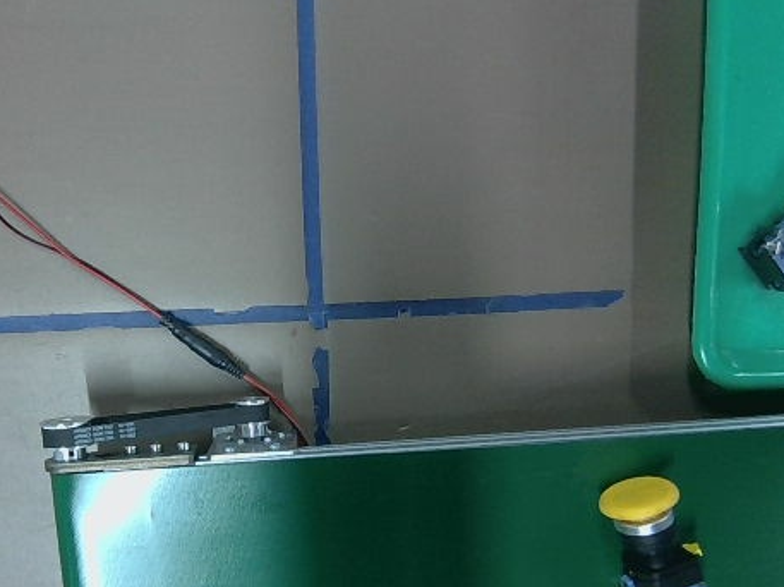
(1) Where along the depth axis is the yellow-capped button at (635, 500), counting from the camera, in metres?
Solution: ~0.419 metres
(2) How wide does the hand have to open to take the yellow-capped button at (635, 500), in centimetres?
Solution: ~2.5 centimetres
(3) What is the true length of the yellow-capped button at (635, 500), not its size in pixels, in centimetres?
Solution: ~3.9 centimetres
